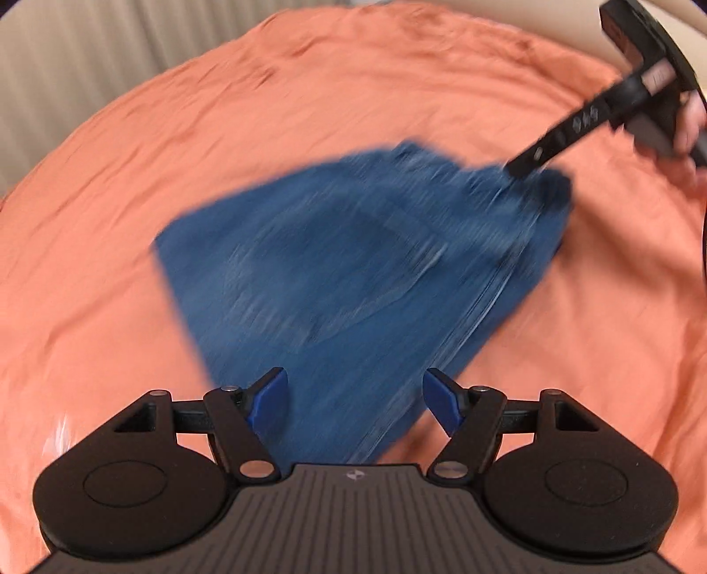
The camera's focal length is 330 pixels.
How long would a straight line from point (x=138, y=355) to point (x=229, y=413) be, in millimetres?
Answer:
216 mm
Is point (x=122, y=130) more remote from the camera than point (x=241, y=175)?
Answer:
yes
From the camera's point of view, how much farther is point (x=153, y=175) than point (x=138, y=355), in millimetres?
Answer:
161 mm
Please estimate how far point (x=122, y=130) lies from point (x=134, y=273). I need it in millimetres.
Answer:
501 mm
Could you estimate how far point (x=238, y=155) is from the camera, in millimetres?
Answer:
404 mm
